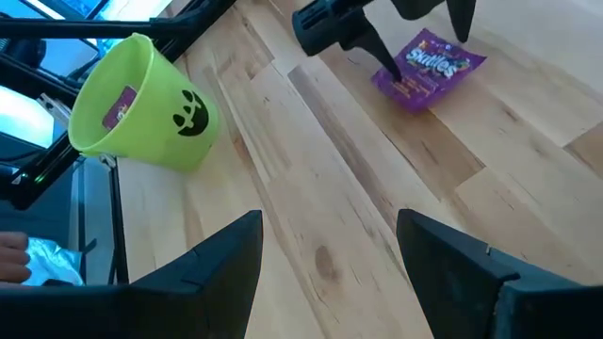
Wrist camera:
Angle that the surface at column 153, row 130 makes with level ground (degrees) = 81
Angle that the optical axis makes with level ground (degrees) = 53
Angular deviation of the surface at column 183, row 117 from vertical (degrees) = 4
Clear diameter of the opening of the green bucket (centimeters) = 13.2
